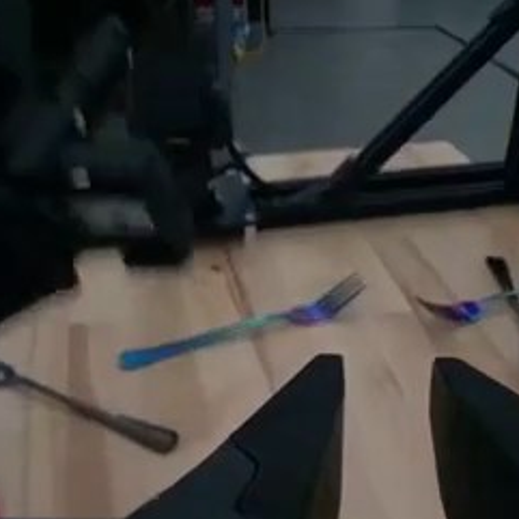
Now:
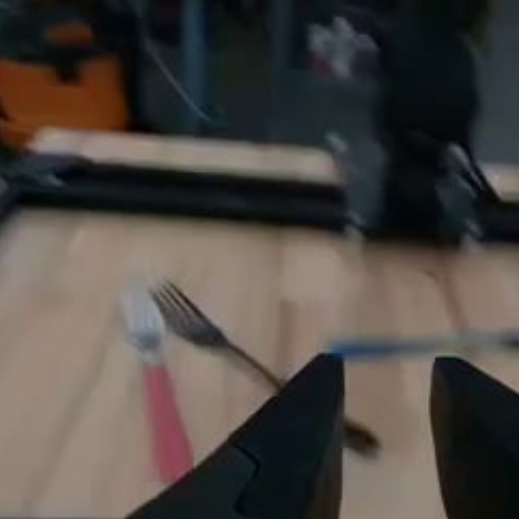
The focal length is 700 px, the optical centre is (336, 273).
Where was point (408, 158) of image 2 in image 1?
[173, 163]
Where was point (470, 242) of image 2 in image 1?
[252, 232]
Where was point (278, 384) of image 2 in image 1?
[77, 406]
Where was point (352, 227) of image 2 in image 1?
[134, 240]
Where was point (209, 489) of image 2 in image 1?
on the gripper
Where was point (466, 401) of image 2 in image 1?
on the gripper
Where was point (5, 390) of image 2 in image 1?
out of view
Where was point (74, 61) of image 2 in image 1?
out of view
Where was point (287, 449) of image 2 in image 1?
on the gripper
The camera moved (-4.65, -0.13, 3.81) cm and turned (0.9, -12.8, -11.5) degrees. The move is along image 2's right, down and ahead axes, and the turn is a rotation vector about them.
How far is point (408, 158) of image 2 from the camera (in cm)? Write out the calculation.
Same point in image 1: (173, 163)
Lens distortion: small
With the camera's turn undone = (173, 163) rotated by (-0.9, 12.8, 11.5) degrees = (355, 163)
Shift in x = 355 − 408 = -53 px
Pixels from centre = 355 − 336 = 19 px
Depth = (focal length × move right − pixels from centre × move ahead) / shift = (700 × (-4.65) − 19 × 3.81) / (-53) = (-3255 − 72.39) / (-53) = -3327.39 / (-53) = 62.8 cm
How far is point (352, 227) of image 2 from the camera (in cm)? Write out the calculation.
Same point in image 1: (134, 240)
Lens distortion: small
With the camera's turn undone = (134, 240) rotated by (-0.9, 12.8, 11.5) degrees = (304, 229)
Shift in x = 304 − 352 = -48 px
Pixels from centre = 304 − 336 = -32 px
Depth = (focal length × move right − pixels from centre × move ahead) / shift = (700 × (-4.65) − (-32) × 3.81) / (-48) = (-3255 − (-121.92)) / (-48) = -3133.08 / (-48) = 65.3 cm
